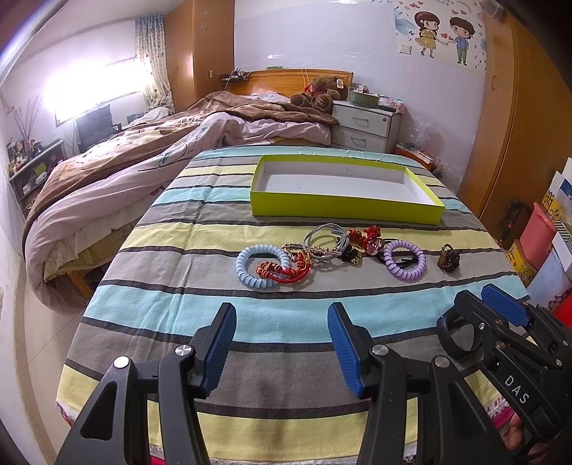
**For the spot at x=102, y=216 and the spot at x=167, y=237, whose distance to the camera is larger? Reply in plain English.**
It's the spot at x=102, y=216.

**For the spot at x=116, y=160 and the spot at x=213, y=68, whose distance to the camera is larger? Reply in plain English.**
It's the spot at x=213, y=68.

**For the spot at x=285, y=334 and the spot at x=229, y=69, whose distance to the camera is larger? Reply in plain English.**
It's the spot at x=229, y=69.

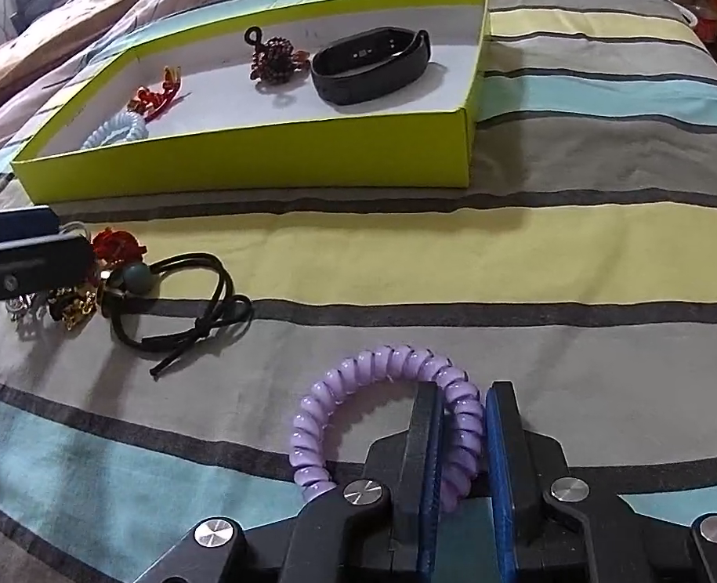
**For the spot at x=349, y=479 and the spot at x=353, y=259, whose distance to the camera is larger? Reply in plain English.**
It's the spot at x=353, y=259.

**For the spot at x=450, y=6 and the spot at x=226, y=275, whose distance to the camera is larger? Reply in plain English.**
It's the spot at x=450, y=6.

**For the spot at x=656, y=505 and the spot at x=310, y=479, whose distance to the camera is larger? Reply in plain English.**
It's the spot at x=310, y=479.

